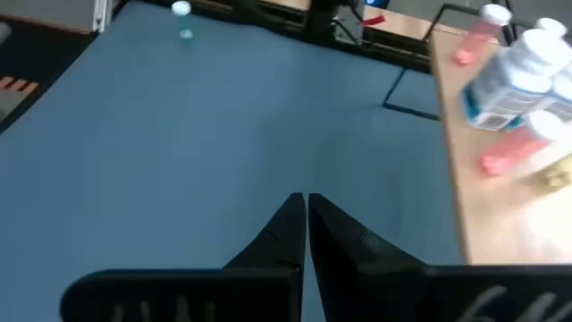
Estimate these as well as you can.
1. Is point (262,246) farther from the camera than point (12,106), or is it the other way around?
Point (12,106).
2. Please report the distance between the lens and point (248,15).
Approximately 54.8 centimeters.
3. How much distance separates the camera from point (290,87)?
Approximately 48.8 centimeters.
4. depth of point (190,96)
Approximately 45.0 centimeters.
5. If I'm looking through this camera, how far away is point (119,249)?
Approximately 31.9 centimeters.
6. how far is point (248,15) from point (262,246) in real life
Approximately 56.6 centimeters.
